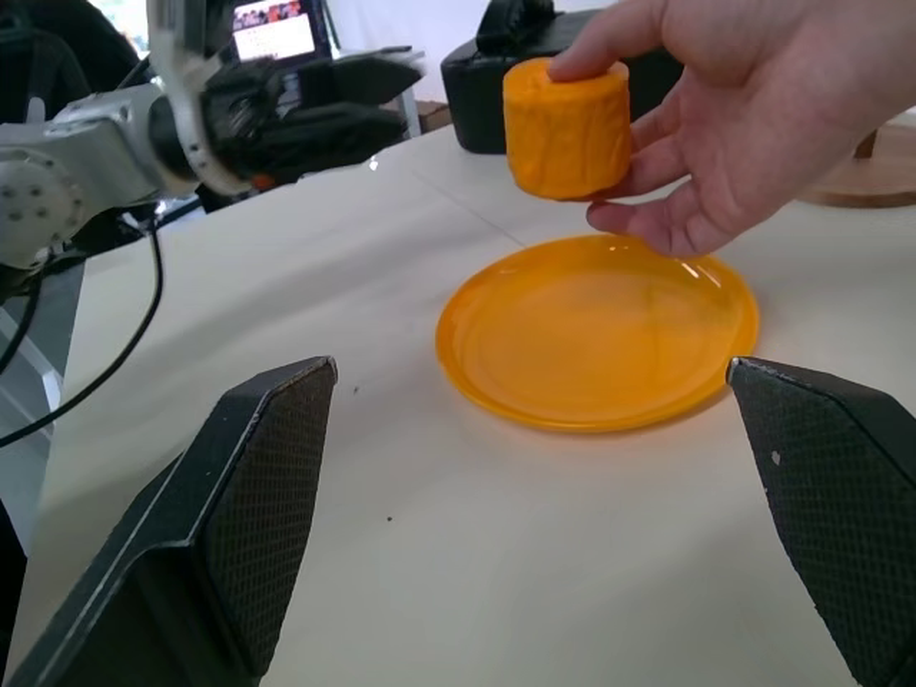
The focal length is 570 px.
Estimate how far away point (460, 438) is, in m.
0.315
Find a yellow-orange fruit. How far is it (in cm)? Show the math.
Location: (567, 129)
Opposite edges: (505, 129), (629, 129)
Apparent size = 629 − 505 = 124 px
Real size ≈ 5.5 cm
Distance from the camera = focal length × real size ÷ apparent size = 570 × 5.5 ÷ 124 = 25.3 cm
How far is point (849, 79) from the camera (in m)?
0.169
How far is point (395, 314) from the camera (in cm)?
43.7
